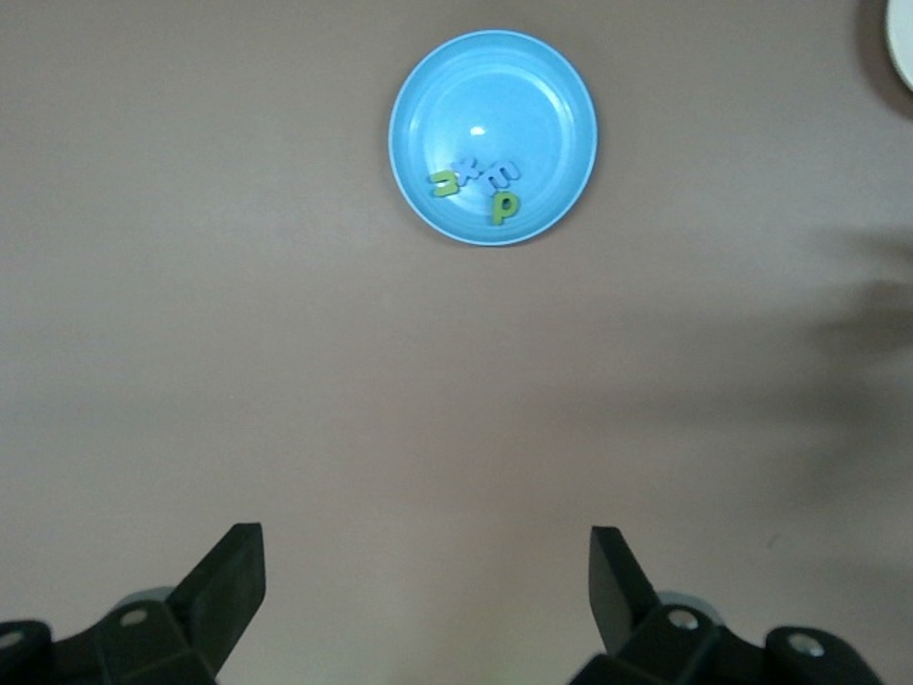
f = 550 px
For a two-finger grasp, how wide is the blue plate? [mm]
I'd put it at 200 millimetres.

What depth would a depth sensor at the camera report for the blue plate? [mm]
Around 547 millimetres.

